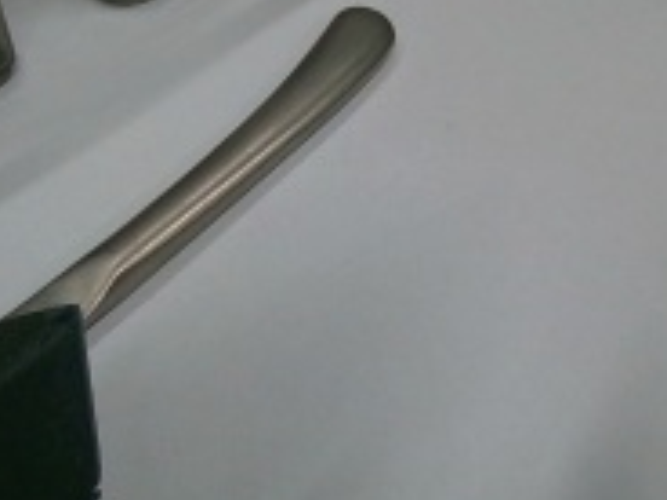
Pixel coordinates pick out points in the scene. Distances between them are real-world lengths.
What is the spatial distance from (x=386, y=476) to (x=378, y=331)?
31 mm

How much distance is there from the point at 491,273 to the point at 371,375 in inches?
1.46

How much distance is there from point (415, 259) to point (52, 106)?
0.095 m

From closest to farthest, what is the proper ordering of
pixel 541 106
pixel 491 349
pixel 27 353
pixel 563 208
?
1. pixel 27 353
2. pixel 491 349
3. pixel 563 208
4. pixel 541 106

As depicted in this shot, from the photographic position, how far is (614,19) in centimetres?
23.3

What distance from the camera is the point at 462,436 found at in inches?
5.56

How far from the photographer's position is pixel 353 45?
8.24 inches

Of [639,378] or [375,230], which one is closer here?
[639,378]

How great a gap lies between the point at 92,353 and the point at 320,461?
4.8cm

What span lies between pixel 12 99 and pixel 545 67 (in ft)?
0.450

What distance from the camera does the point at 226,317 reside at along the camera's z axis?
156 mm

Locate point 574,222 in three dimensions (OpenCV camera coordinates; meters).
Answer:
(0.056, -0.006, 0.178)

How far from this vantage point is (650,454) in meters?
0.140

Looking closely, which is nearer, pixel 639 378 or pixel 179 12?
pixel 639 378

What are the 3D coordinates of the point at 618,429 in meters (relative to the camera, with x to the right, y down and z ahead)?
(0.054, 0.034, 0.143)

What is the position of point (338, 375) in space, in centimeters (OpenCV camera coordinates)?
(0.1, 2.4, 14.9)

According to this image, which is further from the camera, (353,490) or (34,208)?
(34,208)

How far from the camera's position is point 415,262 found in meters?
0.168

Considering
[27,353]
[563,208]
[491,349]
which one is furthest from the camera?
[563,208]

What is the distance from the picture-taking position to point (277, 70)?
20.9cm

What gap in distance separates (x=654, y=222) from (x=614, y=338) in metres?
0.037

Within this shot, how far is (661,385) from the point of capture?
0.491 feet

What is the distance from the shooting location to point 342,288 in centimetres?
16.3
